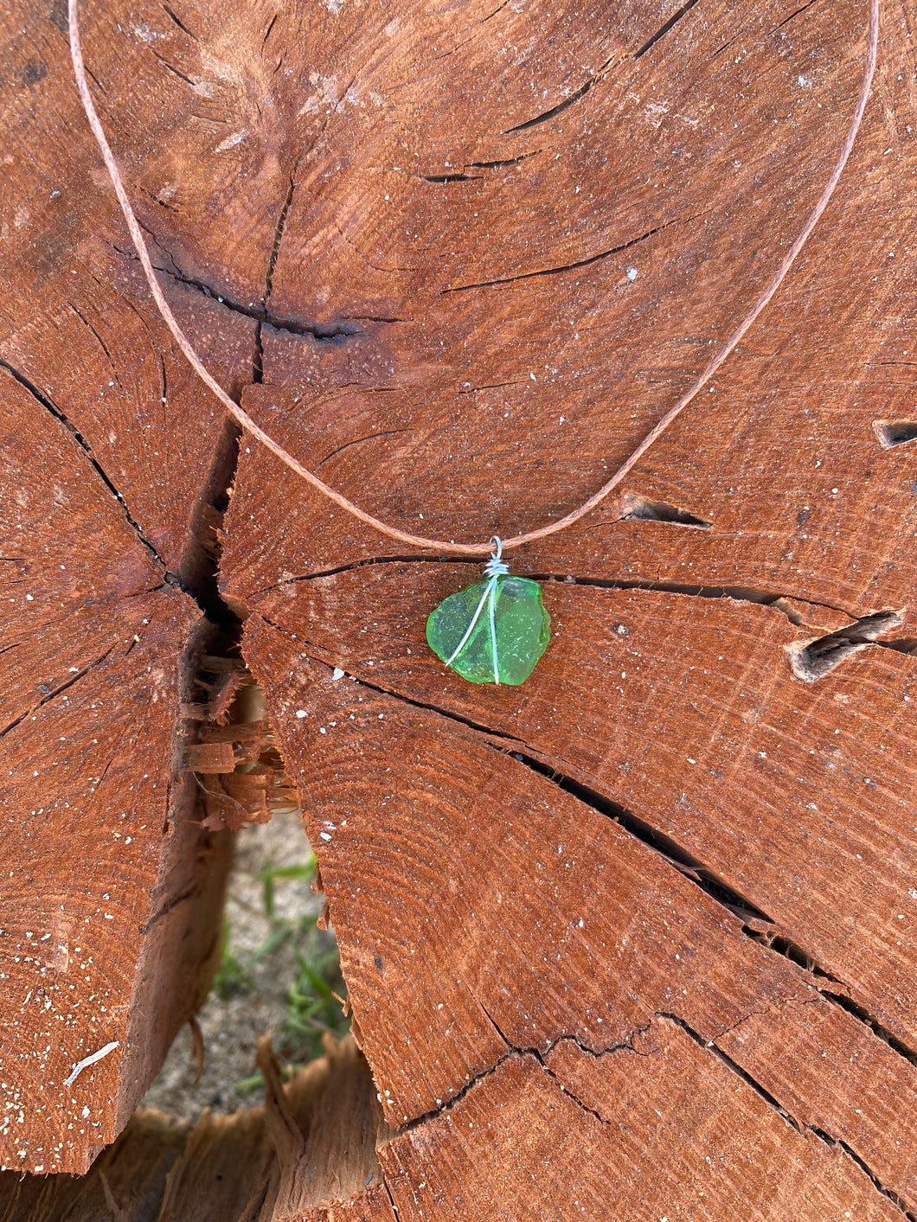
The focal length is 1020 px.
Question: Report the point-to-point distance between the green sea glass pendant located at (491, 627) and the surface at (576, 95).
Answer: 10.5 centimetres

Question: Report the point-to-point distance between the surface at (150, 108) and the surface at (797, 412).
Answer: 14.2 centimetres

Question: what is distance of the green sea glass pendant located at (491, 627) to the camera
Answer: 19.8 centimetres

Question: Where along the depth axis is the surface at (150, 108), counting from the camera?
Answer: 20.5 centimetres

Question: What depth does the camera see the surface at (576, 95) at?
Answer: 20.0 centimetres

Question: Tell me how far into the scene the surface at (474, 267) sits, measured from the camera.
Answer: 20.4 centimetres

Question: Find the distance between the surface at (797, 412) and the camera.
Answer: 19.9 centimetres

